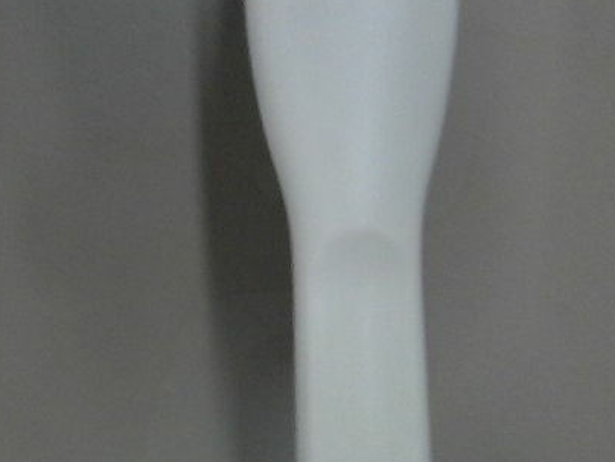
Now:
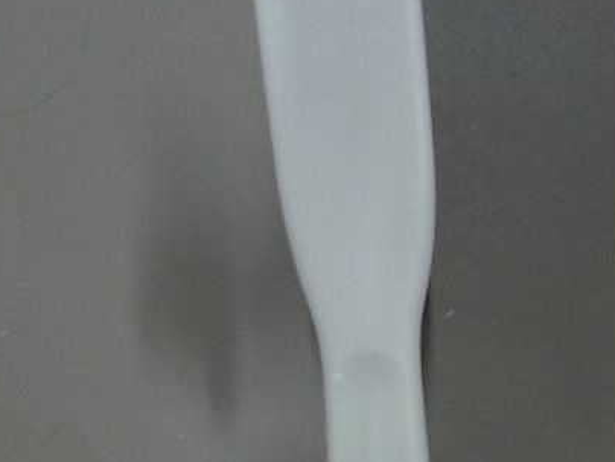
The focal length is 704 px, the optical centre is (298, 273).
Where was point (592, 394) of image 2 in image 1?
out of view
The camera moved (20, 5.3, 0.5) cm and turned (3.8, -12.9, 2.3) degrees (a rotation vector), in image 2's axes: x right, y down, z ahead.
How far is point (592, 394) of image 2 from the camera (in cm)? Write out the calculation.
Match in image 1: out of view, so can't triangulate
Depth ~ 21.8 cm
